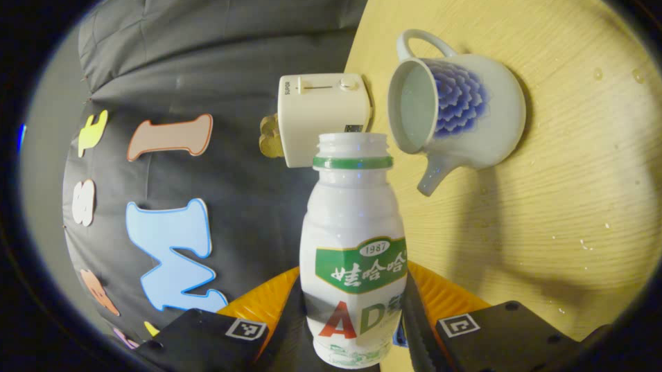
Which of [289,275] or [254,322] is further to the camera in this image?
[289,275]

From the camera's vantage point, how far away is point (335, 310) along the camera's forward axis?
98mm

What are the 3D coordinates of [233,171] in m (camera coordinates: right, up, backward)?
(-0.247, 0.038, -0.521)

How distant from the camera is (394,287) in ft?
0.33

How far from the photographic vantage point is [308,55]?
1.897 feet

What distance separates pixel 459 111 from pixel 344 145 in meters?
0.06

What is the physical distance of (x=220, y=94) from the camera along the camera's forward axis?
1.837ft

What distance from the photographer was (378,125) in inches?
14.10

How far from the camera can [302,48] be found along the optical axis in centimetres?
56.4

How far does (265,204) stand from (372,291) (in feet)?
1.49

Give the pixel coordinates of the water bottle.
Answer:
[353, 242]

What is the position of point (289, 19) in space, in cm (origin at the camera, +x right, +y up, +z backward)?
(-13.1, 52.9, -44.9)

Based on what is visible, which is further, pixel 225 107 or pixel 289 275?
pixel 225 107

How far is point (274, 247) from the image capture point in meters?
0.49

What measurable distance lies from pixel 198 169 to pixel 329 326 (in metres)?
0.55

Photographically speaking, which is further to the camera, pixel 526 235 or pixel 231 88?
pixel 231 88

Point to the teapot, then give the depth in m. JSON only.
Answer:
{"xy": [455, 111], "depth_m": 0.088}

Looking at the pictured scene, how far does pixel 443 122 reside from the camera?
0.301 ft

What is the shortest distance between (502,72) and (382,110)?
259mm
